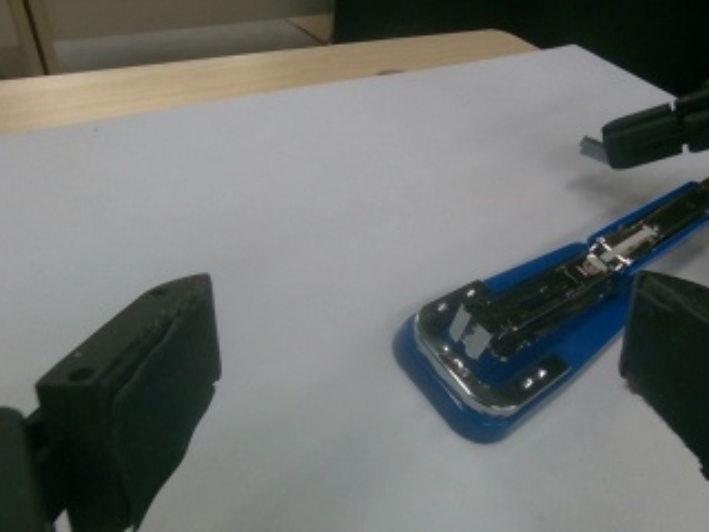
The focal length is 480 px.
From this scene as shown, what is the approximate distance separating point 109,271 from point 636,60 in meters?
0.841

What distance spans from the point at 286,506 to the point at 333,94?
280mm

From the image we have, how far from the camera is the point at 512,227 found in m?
0.272

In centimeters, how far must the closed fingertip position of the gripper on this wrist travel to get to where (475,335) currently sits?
6.0

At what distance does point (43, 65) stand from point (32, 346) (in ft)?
4.383

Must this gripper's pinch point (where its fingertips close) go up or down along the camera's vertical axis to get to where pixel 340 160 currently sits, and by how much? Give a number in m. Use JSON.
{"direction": "up", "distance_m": 0.070}

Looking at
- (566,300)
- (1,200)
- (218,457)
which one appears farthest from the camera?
(1,200)

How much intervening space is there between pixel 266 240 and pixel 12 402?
115mm

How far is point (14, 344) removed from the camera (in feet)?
0.569

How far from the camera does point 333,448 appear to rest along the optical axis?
0.541ft

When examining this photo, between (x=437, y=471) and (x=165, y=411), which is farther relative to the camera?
(x=437, y=471)

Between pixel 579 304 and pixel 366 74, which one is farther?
pixel 366 74

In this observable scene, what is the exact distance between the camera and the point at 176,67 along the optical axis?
380 millimetres

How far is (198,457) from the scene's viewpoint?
6.14 inches

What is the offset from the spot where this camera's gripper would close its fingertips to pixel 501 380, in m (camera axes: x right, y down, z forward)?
(0.041, 0.035, 0.062)

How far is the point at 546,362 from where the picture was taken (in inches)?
7.25

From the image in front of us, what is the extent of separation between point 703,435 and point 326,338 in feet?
0.463

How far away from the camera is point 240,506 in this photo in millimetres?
148

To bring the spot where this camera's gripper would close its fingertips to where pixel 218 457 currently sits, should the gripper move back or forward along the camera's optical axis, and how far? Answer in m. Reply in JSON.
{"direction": "forward", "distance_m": 0.044}

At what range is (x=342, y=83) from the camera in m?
0.362

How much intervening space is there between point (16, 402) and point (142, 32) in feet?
4.728

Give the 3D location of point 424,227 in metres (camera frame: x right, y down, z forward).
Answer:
(0.038, -0.021, 0.258)

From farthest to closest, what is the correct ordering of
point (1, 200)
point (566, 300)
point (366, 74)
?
point (366, 74), point (1, 200), point (566, 300)

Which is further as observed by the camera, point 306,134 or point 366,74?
point 366,74

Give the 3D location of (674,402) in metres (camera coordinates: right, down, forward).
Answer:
(0.053, 0.023, 0.077)

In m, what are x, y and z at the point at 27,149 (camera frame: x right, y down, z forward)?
(-0.165, -0.059, 0.247)

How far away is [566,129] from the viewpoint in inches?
14.81
